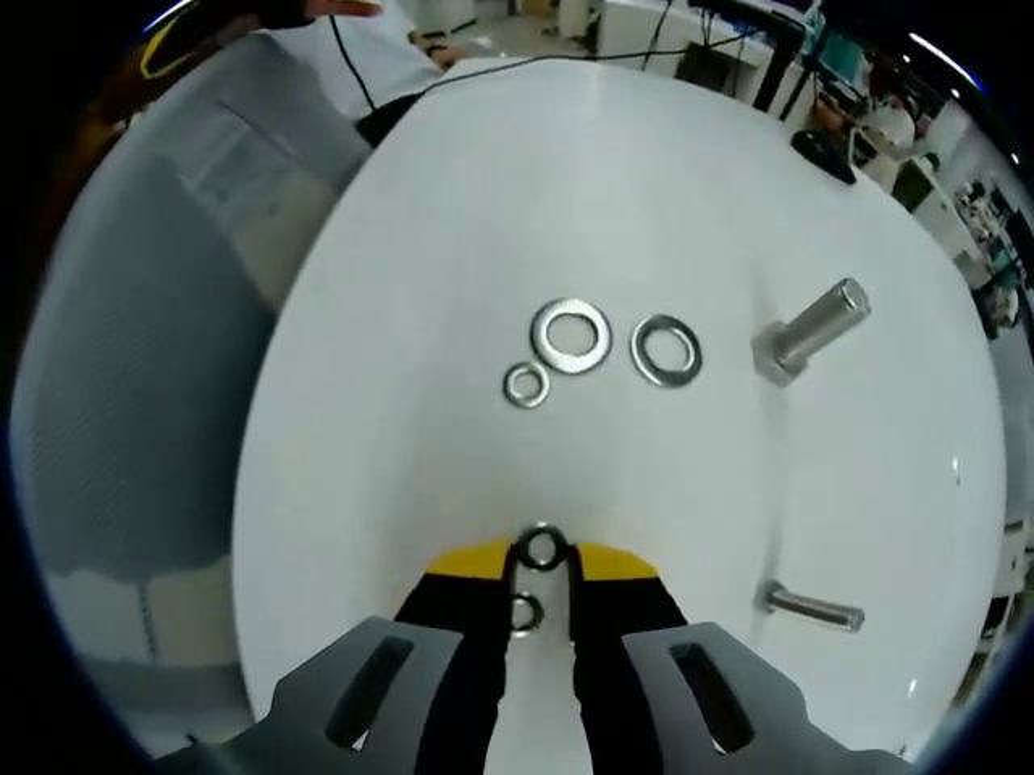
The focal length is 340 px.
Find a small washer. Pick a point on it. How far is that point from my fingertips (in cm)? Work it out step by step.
Where the fingertips would meet: at (538, 551), depth ≈ 12.5 cm
Small washer: at (522, 399), depth ≈ 13.9 cm
Forward = object depth − fingertip depth = 13.9 − 12.5 = 1.4 cm
Right of the fingertips ≈ -0.6 cm
Down from the fingertips ≈ -6.0 cm
Total distance = √(forward² + right² + down²) = √(1.4² + (-0.6)² + (-6.0)²) = 6.2 cm
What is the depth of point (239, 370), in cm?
14.8
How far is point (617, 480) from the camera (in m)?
0.130
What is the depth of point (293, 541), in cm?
12.0
